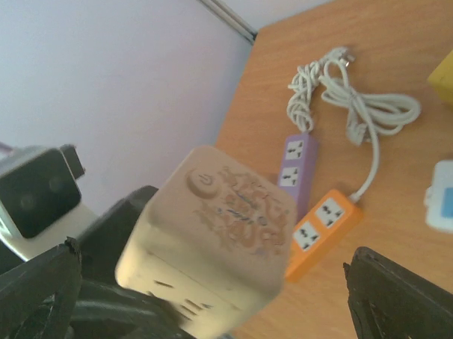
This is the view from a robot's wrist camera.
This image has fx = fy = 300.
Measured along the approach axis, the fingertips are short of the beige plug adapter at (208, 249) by 0.006 metres.
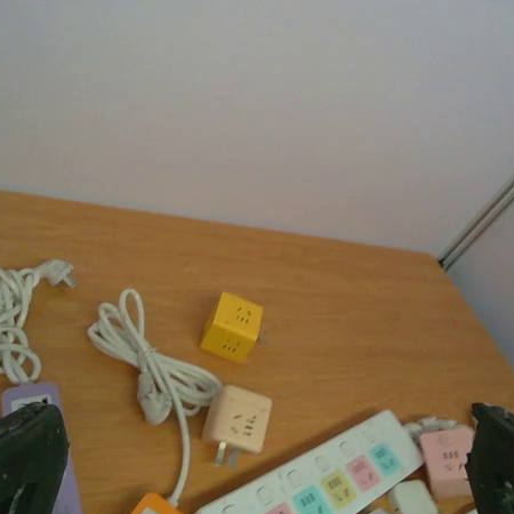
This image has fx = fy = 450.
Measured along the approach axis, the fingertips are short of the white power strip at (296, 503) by 0.234 metres.
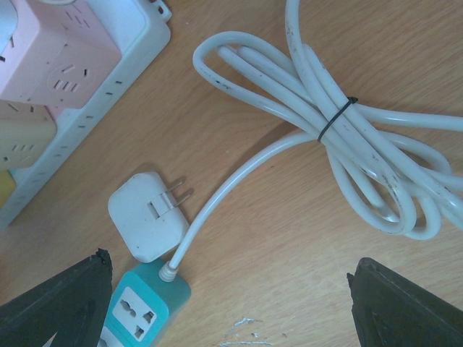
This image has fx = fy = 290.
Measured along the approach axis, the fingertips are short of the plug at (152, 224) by 0.113 metres.
